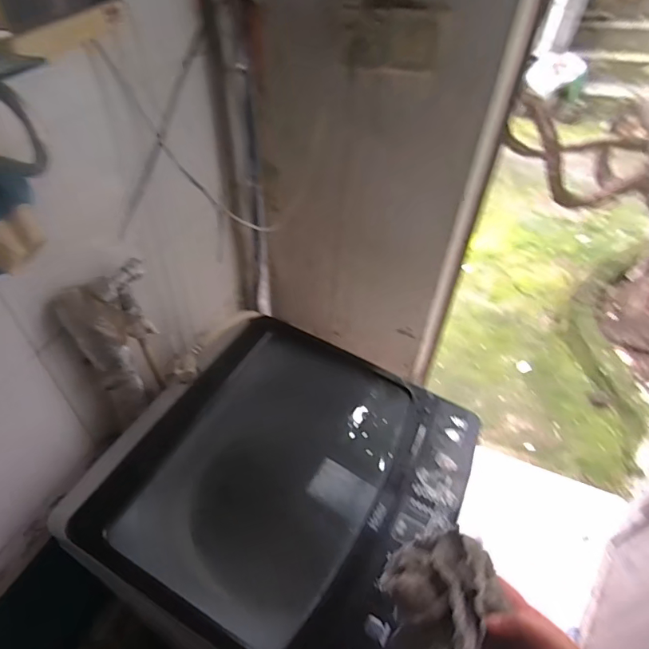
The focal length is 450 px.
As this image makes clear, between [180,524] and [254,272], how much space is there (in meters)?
0.670

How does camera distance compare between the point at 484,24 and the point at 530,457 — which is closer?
the point at 484,24

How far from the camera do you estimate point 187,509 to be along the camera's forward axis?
669 mm

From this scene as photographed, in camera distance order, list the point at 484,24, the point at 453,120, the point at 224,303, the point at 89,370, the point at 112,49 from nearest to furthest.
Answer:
1. the point at 112,49
2. the point at 89,370
3. the point at 484,24
4. the point at 453,120
5. the point at 224,303

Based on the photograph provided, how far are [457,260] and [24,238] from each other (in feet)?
3.106

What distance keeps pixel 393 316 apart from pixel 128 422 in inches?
29.32

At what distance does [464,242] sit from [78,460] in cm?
96.7

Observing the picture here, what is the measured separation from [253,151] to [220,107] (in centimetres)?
9.6

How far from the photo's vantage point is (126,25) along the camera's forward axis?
64.2 centimetres

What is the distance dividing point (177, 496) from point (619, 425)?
2241 mm

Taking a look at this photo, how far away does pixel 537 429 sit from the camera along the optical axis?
214.8 cm

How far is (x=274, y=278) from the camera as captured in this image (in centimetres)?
133.1

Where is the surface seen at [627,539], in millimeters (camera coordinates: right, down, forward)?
(1052, 775, 1636)

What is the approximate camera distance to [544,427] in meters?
2.187

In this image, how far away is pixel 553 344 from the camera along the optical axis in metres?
2.652

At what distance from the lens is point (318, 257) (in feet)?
3.908

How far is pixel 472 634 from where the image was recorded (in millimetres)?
353

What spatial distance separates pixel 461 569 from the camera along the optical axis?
0.395 m

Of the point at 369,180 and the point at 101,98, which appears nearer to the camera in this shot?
the point at 101,98

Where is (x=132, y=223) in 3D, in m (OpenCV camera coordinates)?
(-0.321, -0.160, 0.738)

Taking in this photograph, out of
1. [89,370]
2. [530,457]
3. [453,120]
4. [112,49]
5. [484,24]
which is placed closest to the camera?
[112,49]

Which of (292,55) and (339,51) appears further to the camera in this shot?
(292,55)

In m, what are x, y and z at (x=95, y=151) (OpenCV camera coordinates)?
(-0.339, -0.246, 0.664)
